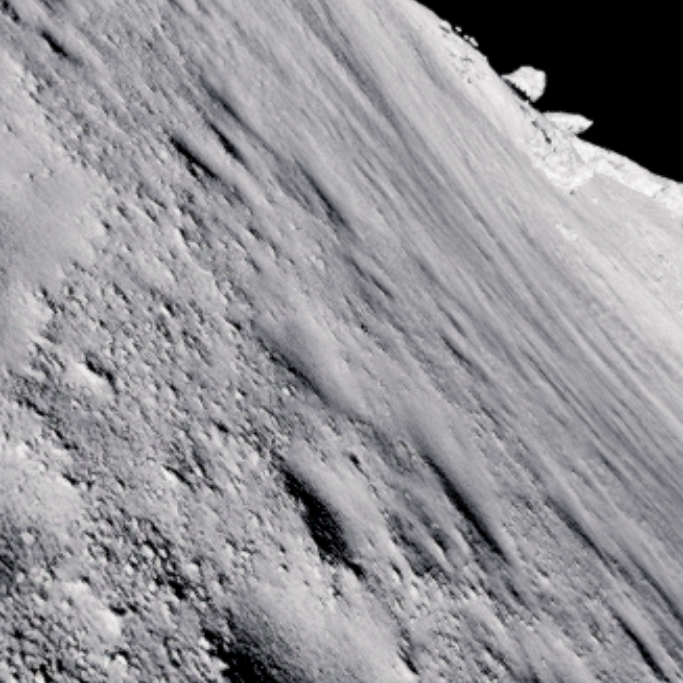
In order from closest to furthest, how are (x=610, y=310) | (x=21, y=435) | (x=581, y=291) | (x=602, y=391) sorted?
(x=21, y=435)
(x=602, y=391)
(x=581, y=291)
(x=610, y=310)

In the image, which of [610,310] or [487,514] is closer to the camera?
[487,514]

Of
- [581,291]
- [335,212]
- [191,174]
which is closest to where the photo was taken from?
[191,174]

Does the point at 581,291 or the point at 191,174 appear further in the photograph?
the point at 581,291

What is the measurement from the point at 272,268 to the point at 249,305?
2.68 ft

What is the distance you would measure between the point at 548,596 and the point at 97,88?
16.9 ft

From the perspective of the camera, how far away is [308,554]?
3.41m

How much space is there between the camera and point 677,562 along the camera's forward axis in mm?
9845

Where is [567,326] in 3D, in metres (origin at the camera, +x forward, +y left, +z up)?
(20.67, -6.58, 0.57)

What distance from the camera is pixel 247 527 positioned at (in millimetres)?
3167

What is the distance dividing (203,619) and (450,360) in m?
5.40

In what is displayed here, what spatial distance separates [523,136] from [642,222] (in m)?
19.2

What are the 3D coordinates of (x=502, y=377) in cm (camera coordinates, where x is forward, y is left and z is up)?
(920, -208, -41)

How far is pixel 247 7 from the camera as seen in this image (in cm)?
1173

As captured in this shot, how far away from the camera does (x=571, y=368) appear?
1498 centimetres

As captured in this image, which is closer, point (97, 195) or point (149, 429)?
point (149, 429)

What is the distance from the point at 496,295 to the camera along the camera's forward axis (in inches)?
531

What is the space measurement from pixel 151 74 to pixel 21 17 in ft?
5.12

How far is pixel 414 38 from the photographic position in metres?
41.4

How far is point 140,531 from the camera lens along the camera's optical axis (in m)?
2.64

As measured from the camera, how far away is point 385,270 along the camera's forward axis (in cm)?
809

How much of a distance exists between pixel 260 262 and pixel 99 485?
2.86 meters

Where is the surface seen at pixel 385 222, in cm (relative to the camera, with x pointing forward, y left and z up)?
(985, -62, 180)
